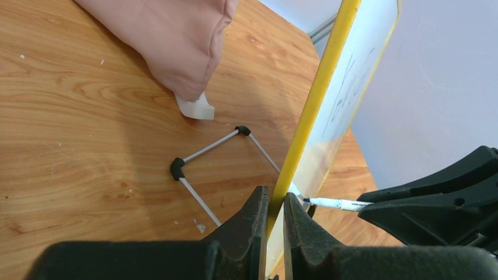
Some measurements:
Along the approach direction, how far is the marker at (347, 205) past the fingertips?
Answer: 56 mm
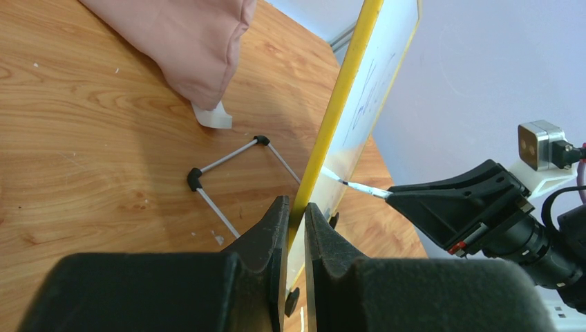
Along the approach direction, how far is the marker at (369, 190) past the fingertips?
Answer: 119 mm
